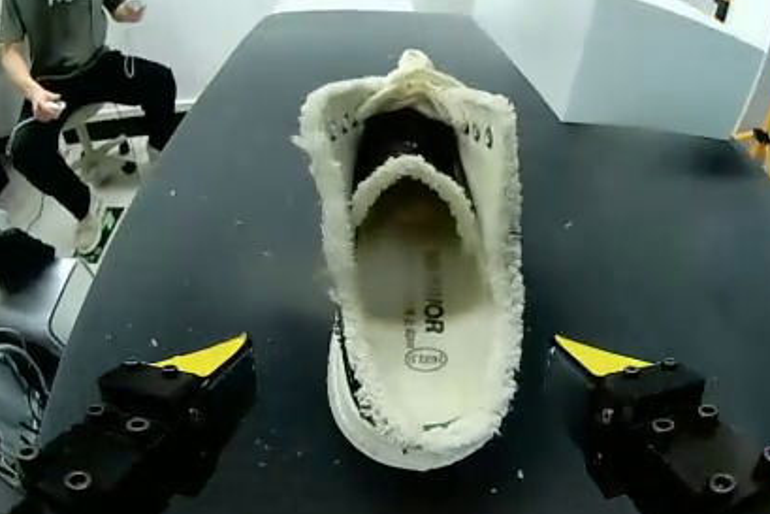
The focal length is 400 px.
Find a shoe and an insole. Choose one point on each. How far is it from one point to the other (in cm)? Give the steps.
Shoe: pixel (405, 360), depth: about 15.4 cm
Insole: pixel (426, 296), depth: about 17.8 cm
Gap across the image: about 2.4 cm
Depth gap = 17.8 - 15.4 = 2.4 cm
Total distance = sqrt(gap across the image^2 + depth gap^2) = sqrt(2.4^2 + 2.4^2) = 3.4 cm
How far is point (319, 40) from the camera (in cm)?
50.2
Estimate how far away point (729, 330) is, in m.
0.19
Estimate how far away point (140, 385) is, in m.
0.06
